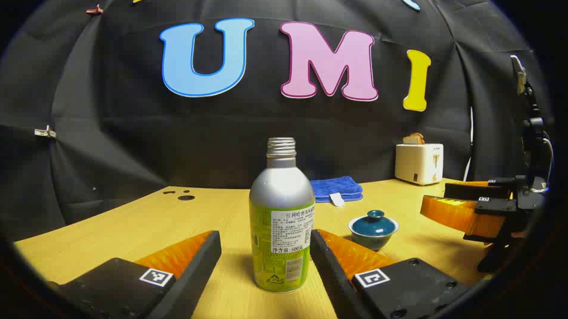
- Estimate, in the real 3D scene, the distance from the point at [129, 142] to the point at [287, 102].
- around 57.1 cm
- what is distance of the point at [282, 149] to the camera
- around 17.2 cm
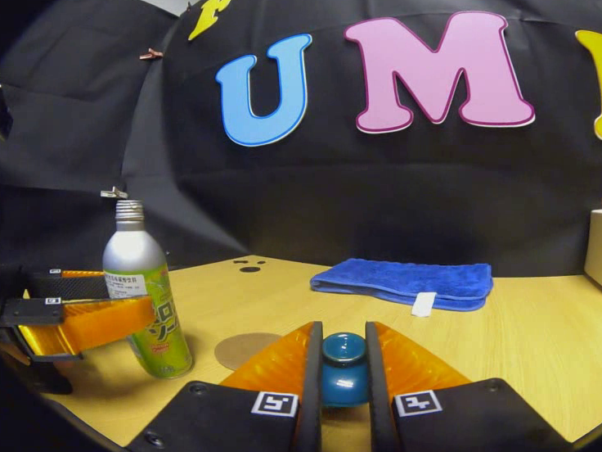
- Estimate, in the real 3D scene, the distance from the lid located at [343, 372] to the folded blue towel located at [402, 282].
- around 39.8 cm
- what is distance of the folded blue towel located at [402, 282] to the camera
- around 46.0 cm
